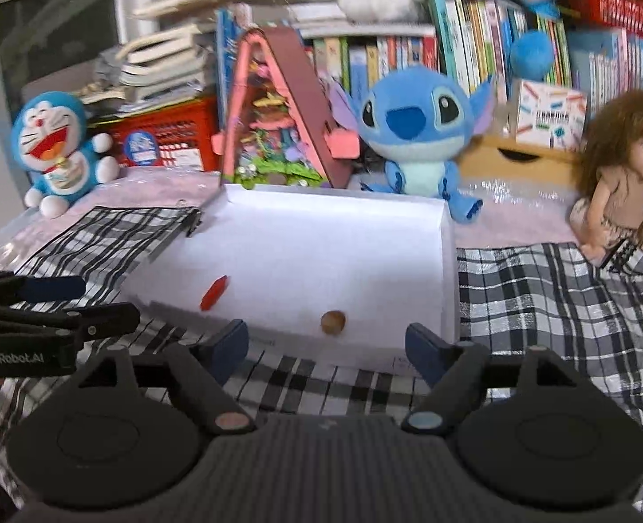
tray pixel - (334, 248)
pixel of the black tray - black tray not visible
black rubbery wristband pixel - not in view
